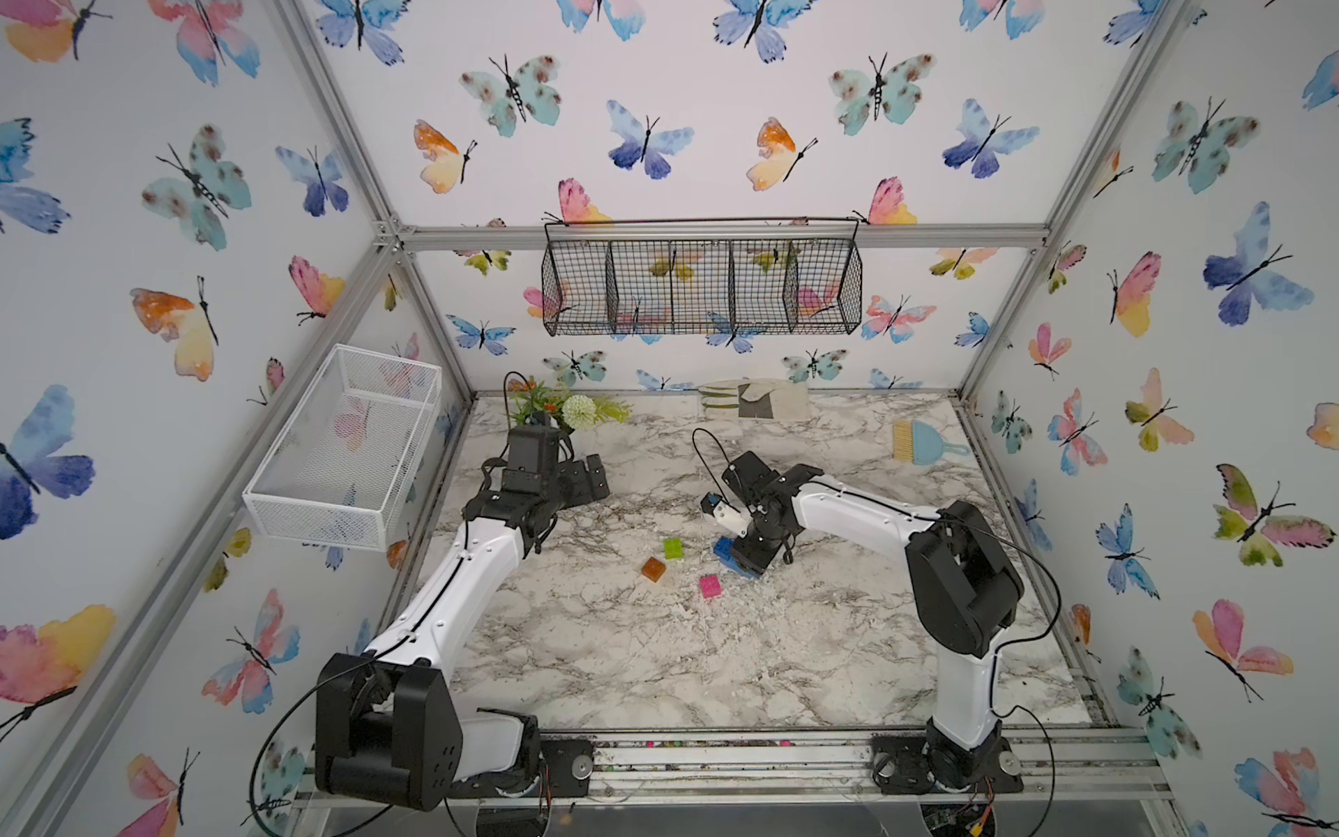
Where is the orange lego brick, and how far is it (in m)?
(654, 570), 0.943 m
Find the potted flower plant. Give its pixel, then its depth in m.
(569, 411), 0.976 m
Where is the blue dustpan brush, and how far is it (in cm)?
(914, 442), 114.0 cm
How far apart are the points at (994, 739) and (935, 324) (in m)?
0.798
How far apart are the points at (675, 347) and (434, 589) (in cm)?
81.0
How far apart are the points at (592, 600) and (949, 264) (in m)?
0.928
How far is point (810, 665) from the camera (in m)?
0.850
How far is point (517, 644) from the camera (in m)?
0.872
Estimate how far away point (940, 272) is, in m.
1.038
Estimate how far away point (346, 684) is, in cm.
40.5
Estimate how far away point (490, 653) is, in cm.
86.1
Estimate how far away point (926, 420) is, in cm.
118.8
